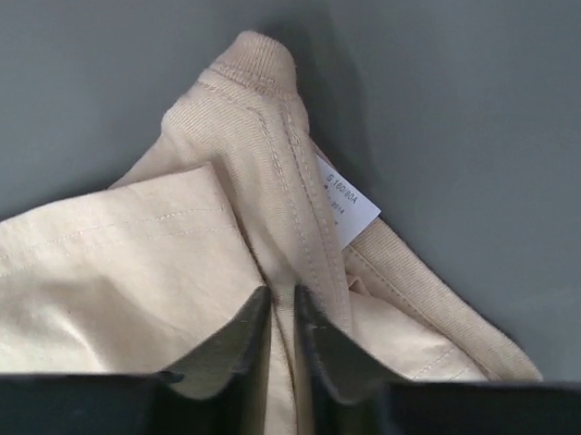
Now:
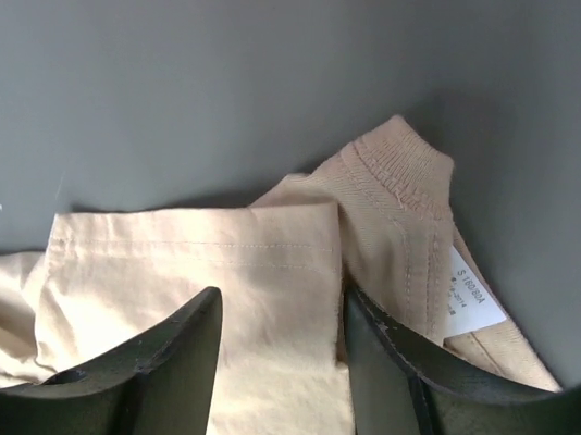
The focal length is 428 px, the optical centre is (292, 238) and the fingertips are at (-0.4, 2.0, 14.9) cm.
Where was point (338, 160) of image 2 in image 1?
[199, 85]
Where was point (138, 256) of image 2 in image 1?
[23, 266]
